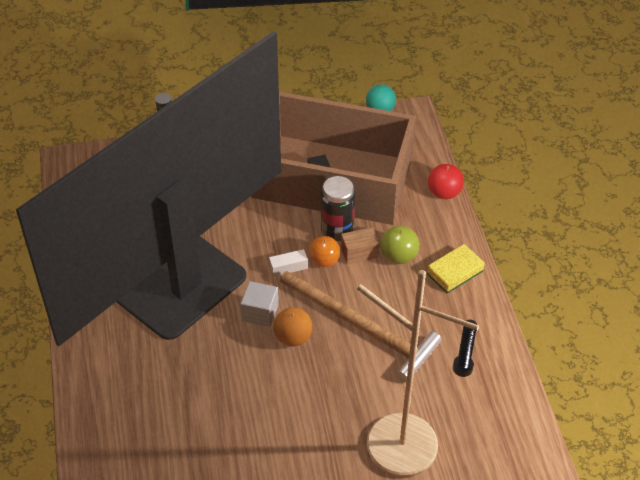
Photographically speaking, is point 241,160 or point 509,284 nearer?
point 241,160

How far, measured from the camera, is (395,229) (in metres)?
2.183

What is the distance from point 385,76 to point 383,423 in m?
2.070

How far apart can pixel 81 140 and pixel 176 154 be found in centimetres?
178.4

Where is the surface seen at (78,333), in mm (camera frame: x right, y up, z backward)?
(-451, -174, -2102)

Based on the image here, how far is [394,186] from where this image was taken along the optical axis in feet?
7.203

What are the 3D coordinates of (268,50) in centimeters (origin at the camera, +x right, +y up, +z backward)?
(-9.0, 33.3, -197.9)

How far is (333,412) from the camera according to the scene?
1.993m

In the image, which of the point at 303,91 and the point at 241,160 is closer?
the point at 241,160

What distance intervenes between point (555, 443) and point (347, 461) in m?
0.363

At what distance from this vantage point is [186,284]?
2128 mm

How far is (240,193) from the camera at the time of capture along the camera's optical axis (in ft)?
7.081

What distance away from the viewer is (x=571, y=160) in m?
3.577

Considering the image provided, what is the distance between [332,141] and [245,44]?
162.3 cm

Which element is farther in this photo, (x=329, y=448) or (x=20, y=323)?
(x=20, y=323)

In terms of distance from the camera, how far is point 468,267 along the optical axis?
85.58 inches

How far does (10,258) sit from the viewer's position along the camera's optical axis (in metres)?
3.305

